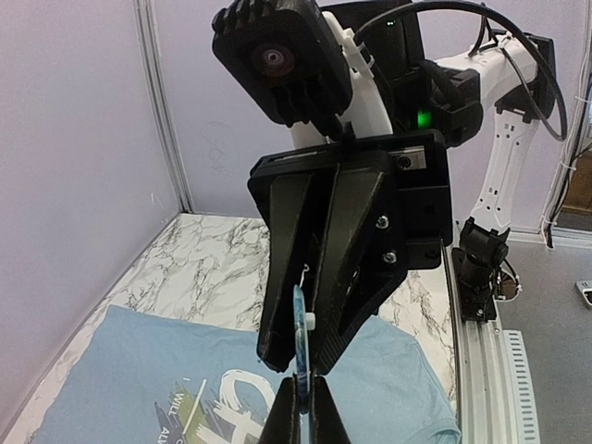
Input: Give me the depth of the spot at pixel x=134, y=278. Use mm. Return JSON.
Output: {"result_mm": 641}
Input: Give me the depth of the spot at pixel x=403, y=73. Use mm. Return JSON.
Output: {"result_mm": 174}
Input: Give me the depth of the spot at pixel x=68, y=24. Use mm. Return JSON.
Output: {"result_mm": 417}
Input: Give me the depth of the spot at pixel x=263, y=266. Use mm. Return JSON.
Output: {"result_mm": 647}
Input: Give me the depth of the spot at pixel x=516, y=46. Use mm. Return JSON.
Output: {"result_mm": 250}
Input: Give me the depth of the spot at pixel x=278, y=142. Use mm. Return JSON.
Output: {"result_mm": 738}
